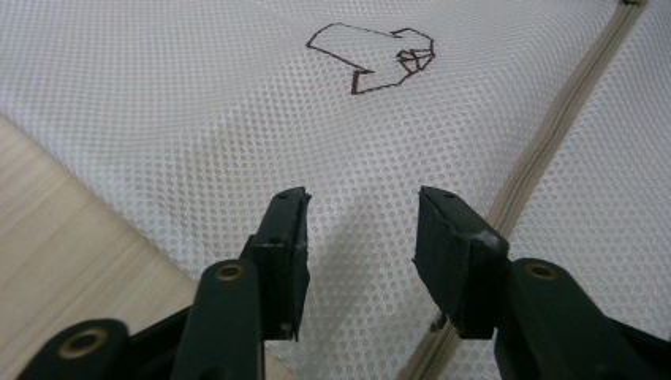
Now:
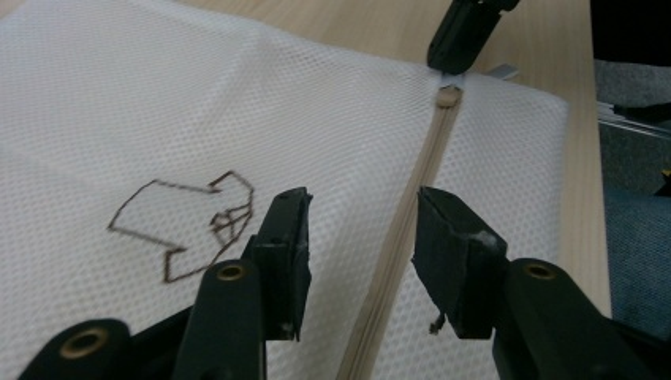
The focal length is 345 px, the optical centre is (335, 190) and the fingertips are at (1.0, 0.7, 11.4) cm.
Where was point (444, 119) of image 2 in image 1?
[626, 16]
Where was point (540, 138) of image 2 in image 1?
out of view
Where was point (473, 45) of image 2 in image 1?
out of view
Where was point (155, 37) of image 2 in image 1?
out of view
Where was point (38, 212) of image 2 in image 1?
[243, 29]
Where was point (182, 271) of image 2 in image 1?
[371, 85]
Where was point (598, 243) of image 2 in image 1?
out of view
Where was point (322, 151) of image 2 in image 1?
[494, 25]
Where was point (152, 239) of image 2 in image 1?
[343, 60]
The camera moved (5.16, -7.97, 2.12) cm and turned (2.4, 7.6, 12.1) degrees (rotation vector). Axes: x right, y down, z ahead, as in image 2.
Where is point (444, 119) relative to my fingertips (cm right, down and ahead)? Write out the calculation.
Same point in image 1: (626, 16)
Lens distortion: small
Corrected for the turn = (626, 16) rotated by (-2.4, -7.6, -12.1) degrees = (515, 1)
Shift in y = 1 - 119 = -118 px
Pixels from centre = 1 - 190 = -189 px
Depth = (focal length * move down - pixels from centre * move ahead) / shift = (345 * (-7.97) - (-189) * 2.12) / (-118) = (-2749.65 - (-400.68)) / (-118) = -2348.97 / (-118) = 19.9 cm
Right of the camera = (x - centre x) * depth / focal length = (444 - 335) * 19.9 / 345 = 6.3 cm
Down from the camera = (y - centre y) * depth / focal length = (119 - 190) * 19.9 / 345 = -4.1 cm
Offset = (right, down, depth) - fingertips = (6.3, -4.1, 19.9) - (1.0, 0.7, 11.4) = (5.3, -4.8, 8.5) cm
Between the fingers? no
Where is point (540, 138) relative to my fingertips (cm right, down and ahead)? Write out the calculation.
Same point in image 1: out of view, so can't triangulate
Estimated depth ≈ 19.2 cm
Right of the camera = (x - centre x) * depth / focal length = (540 - 335) * 19.2 / 345 = 11.4 cm
Down from the camera = (y - centre y) * depth / focal length = (138 - 190) * 19.2 / 345 = -2.9 cm
Offset = (right, down, depth) - fingertips = (11.4, -2.9, 19.2) - (1.0, 0.7, 11.4) = (10.4, -3.6, 7.8) cm
Between the fingers? no
